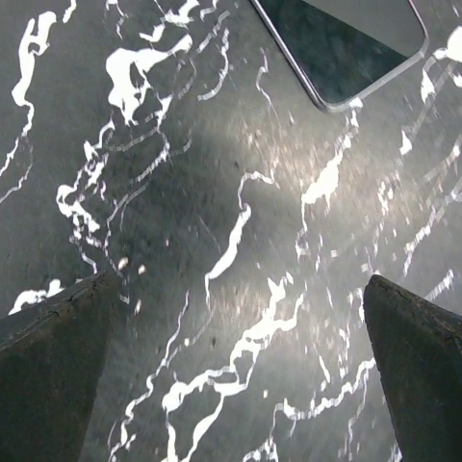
Estimate the distance between the fingertips and the phone at column 346, row 38. A rough figure will do.
Approx. 0.16 meters
